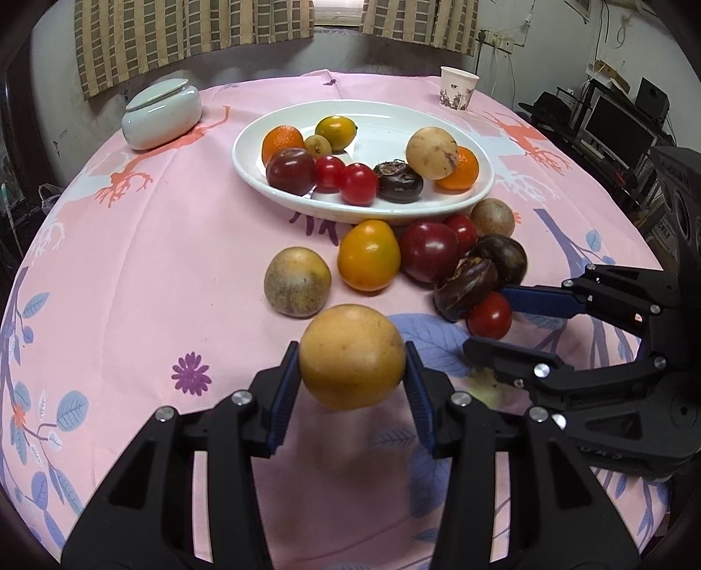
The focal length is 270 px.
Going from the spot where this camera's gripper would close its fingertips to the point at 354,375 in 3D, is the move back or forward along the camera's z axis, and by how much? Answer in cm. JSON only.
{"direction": "back", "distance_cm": 3.7}

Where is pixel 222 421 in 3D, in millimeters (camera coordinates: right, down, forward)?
(-37, 42, 64)

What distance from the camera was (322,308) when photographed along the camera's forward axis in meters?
0.160

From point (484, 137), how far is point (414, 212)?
30.1 centimetres

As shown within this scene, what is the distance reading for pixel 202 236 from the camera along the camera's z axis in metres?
0.185

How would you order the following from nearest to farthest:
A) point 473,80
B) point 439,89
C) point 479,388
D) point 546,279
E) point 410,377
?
point 410,377 → point 479,388 → point 546,279 → point 473,80 → point 439,89

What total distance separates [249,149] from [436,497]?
30.6 centimetres

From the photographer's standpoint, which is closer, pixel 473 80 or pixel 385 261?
pixel 385 261

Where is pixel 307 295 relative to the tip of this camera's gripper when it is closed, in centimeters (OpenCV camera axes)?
(-2.2, -2.6, 1.0)

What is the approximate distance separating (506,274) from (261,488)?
185mm

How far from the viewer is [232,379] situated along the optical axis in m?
0.129

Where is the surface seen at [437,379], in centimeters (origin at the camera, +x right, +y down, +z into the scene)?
(3.2, 3.7, 9.0)

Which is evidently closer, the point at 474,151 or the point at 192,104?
the point at 474,151

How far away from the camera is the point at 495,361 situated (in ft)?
0.367

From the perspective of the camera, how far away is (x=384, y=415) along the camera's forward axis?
0.125m

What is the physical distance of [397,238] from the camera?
17.3 centimetres

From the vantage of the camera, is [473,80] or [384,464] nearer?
[384,464]

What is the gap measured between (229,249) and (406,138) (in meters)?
0.245

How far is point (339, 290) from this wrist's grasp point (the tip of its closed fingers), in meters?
0.047

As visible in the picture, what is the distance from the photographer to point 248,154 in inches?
8.86

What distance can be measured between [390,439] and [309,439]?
0.133ft

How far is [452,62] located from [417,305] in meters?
1.216

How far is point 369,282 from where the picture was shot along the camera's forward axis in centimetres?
15.3

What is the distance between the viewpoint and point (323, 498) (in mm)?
96

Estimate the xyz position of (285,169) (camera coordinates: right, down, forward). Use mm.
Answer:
(-45, -75, 171)

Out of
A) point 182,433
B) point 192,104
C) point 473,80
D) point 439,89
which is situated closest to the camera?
point 182,433

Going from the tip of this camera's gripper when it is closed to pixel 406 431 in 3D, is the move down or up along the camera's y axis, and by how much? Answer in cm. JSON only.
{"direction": "down", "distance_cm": 4.3}
